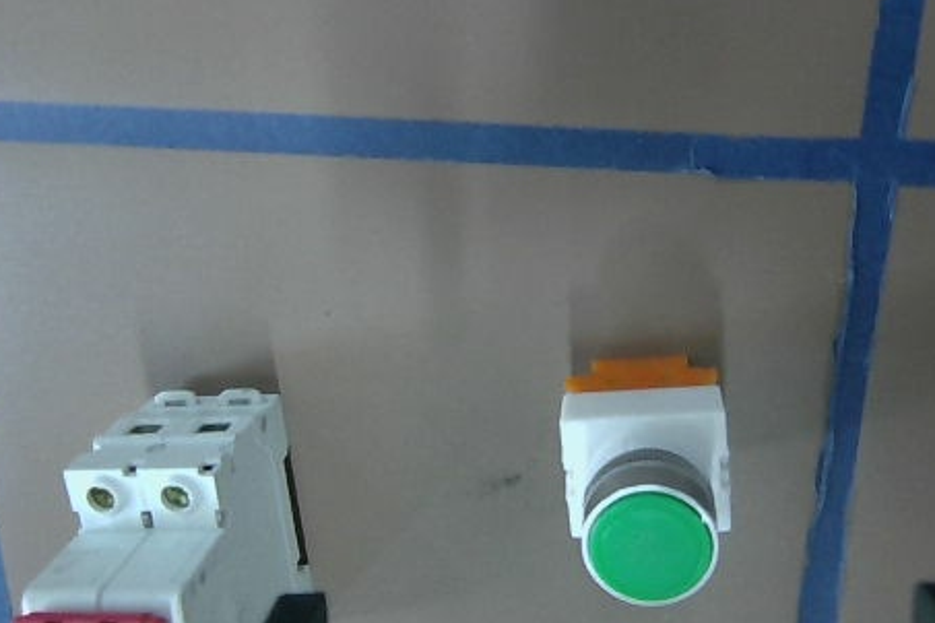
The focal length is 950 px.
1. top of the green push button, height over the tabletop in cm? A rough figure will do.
Its top is 6 centimeters up.
